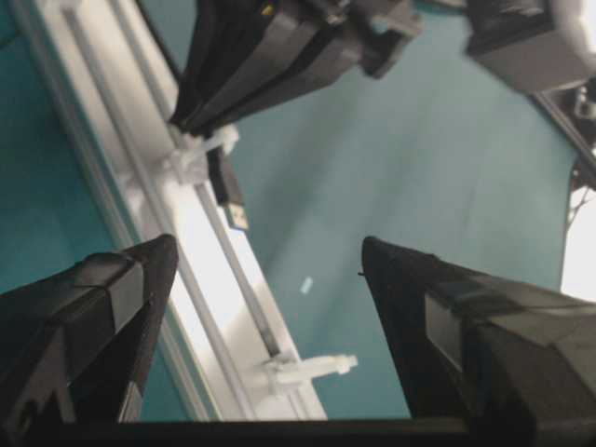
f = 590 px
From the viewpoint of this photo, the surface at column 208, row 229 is 31cm away.
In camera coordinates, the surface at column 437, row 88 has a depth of 54cm.
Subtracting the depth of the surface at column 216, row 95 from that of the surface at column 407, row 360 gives -12cm.
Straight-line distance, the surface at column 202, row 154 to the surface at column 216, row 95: 4cm.
